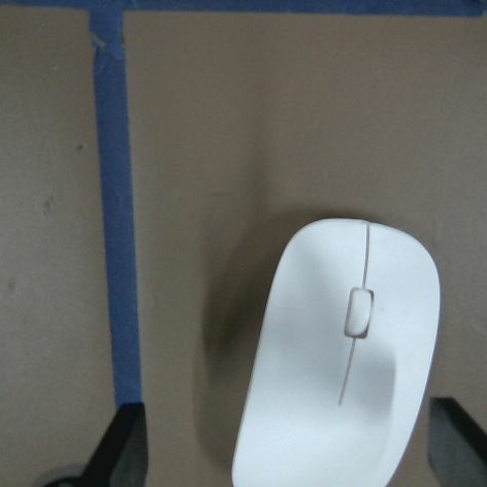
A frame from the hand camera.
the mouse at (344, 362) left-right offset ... 19 millimeters to the right
